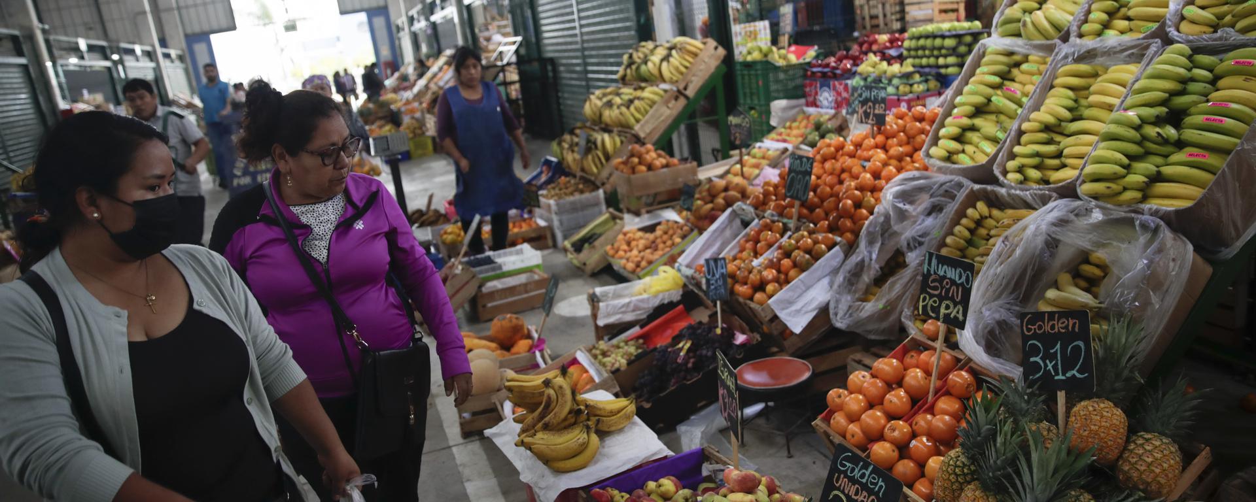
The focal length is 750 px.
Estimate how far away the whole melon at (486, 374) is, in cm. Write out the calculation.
Opposite edges: (484, 358), (484, 394)
True size ≈ 18.0 cm
Size in the image = 394 - 358 = 36 px
Depth = focal length · true size / size in the image = 750 · 18.0 / 36 = 375.0 cm
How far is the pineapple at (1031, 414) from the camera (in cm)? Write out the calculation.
Opposite edges: (999, 387), (1062, 434)
True size ≈ 22.4 cm
Size in the image = √((1062 - 999)² + (434 - 387)²) = 79 px
Depth = focal length · true size / size in the image = 750 · 22.4 / 79 = 212.7 cm
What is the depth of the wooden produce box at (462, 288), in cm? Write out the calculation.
Opposite edges: (446, 271), (459, 310)
True size ≈ 28.3 cm
Size in the image = √((459 - 446)² + (310 - 271)²) = 41 px
Depth = focal length · true size / size in the image = 750 · 28.3 / 41 = 517.7 cm
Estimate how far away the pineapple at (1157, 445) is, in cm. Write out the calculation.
Opposite edges: (1183, 378), (1145, 495)
True size ≈ 33.7 cm
Size in the image = √((1183 - 1145)² + (495 - 378)²) = 123 px
Depth = focal length · true size / size in the image = 750 · 33.7 / 123 = 205.5 cm
